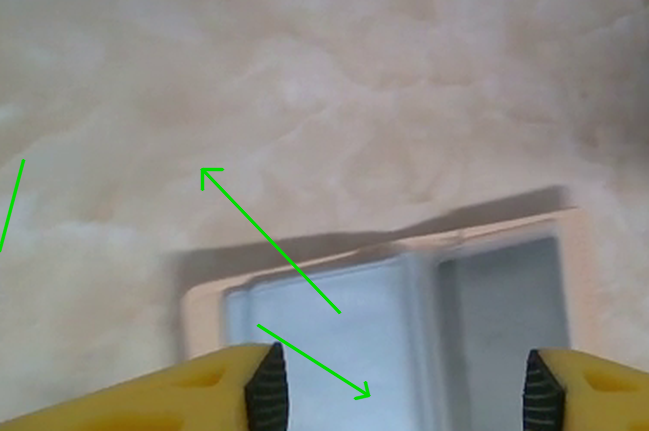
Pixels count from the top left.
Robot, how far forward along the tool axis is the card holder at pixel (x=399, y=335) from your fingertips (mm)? around 108 mm
